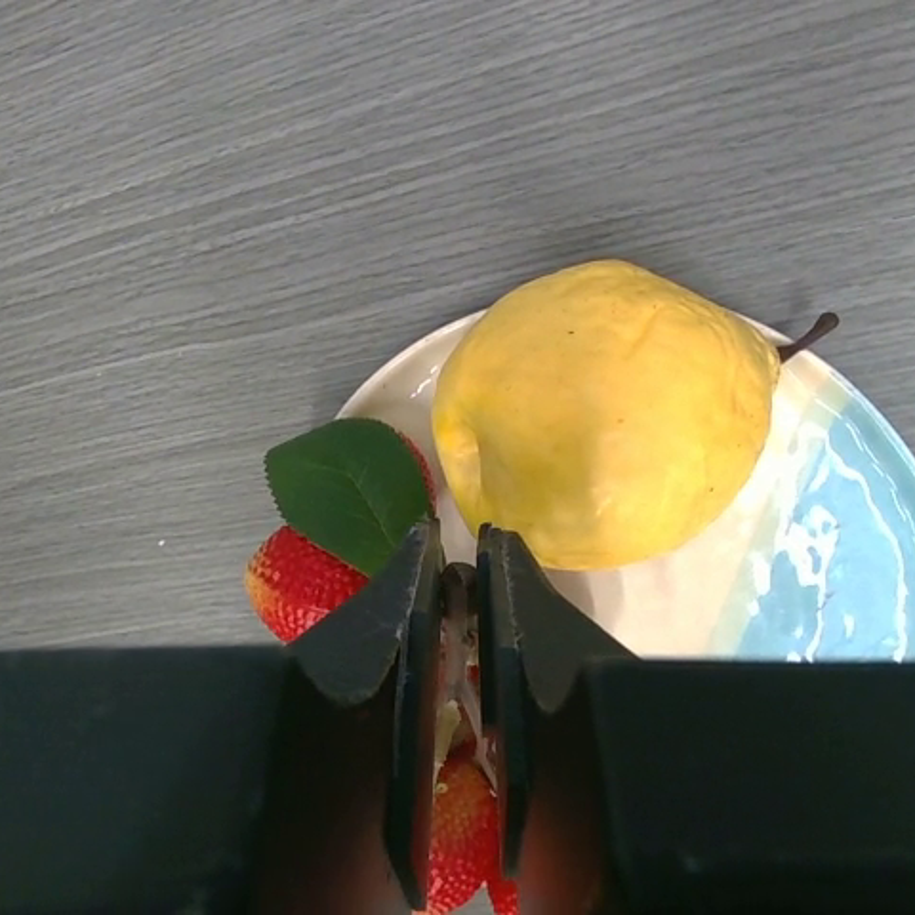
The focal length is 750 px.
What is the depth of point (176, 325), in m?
0.252
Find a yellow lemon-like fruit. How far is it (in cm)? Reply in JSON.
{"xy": [603, 401], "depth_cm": 15.0}
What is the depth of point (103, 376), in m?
0.262
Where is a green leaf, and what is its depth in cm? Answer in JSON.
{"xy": [345, 481], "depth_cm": 18.8}
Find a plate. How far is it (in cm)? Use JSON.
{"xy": [828, 563], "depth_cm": 21.8}
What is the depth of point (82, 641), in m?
0.290
